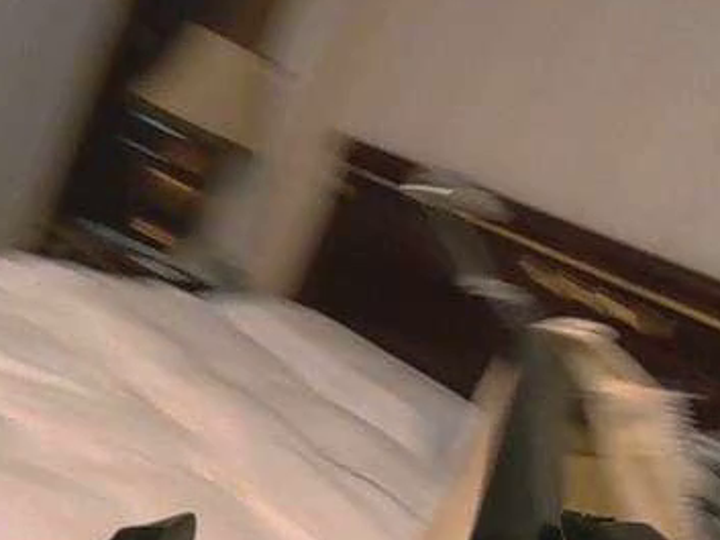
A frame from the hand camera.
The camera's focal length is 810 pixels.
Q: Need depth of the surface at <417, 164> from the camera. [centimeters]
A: 238.8 cm
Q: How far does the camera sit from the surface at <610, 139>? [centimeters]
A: 207.1 cm
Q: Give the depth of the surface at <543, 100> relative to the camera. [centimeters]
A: 221.3 cm
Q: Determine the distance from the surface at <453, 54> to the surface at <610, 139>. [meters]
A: 0.599 m
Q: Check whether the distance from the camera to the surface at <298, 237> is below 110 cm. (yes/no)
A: no
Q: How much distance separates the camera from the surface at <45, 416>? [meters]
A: 1.047 m
